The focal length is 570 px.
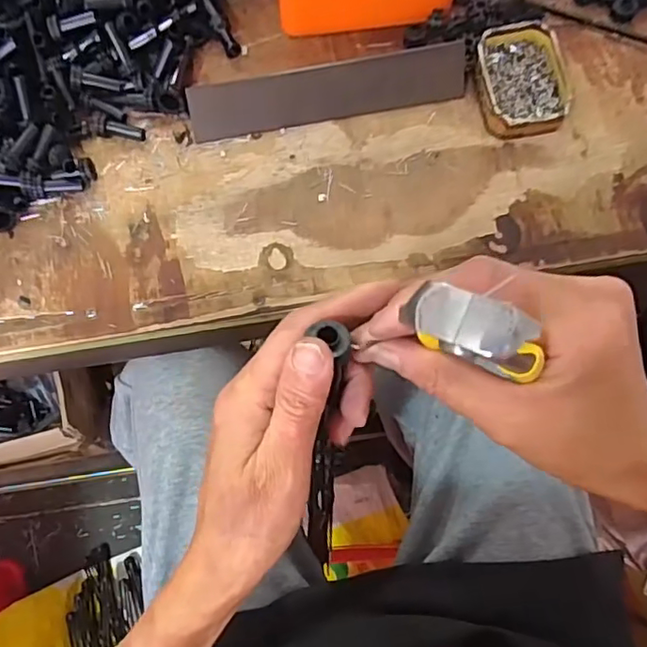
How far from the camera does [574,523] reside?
459 mm

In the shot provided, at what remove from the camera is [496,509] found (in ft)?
1.498

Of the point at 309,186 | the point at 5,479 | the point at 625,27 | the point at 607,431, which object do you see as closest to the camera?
the point at 607,431

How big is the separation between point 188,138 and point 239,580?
1.203 feet

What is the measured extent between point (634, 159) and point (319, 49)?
26.3 centimetres

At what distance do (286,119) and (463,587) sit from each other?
40.9cm

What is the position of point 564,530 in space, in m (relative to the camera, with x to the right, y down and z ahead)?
(0.193, 0.169, 0.457)

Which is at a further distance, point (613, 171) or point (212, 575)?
point (613, 171)

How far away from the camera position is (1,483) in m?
0.939

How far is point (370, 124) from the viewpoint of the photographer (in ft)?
1.610

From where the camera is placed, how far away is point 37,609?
35.07 inches

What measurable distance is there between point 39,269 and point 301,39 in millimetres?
290

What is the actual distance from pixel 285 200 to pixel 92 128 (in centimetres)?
17.1

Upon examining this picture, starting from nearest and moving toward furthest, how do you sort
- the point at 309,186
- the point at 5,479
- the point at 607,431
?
the point at 607,431
the point at 309,186
the point at 5,479

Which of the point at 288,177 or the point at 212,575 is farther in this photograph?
the point at 288,177

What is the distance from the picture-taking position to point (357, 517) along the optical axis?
1.038 meters

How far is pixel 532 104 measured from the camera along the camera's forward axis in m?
0.491

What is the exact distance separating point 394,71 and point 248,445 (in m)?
0.357

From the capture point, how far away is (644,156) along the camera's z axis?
18.93 inches

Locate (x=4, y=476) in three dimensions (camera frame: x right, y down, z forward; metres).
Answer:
(-0.567, 0.271, 0.933)

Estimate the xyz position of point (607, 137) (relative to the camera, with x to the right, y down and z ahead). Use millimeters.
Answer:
(214, -135, 488)

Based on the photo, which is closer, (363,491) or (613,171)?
(613,171)

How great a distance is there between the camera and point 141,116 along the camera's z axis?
492 millimetres
